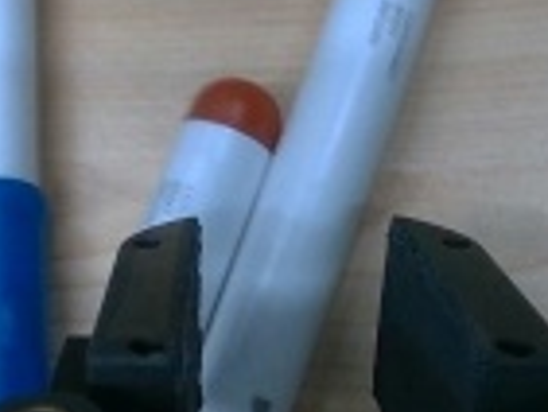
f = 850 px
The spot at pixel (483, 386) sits 71 mm from the camera.
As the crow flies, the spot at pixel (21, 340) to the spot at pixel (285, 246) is 41 mm.
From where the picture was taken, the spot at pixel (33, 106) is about 136 mm away.
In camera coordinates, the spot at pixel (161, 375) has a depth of 73 mm.
